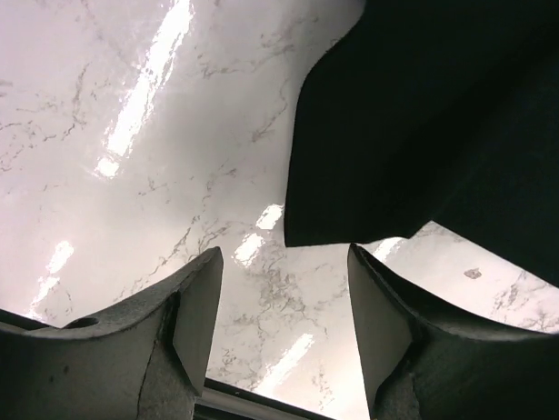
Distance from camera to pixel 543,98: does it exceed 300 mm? Nope.
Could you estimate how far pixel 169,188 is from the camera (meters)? 0.157 m.
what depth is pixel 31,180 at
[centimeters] 14.8 cm.
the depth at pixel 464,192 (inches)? 6.7 in.
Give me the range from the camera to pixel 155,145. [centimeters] 14.8 cm.
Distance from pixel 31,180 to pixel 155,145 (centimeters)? 5.4 cm.
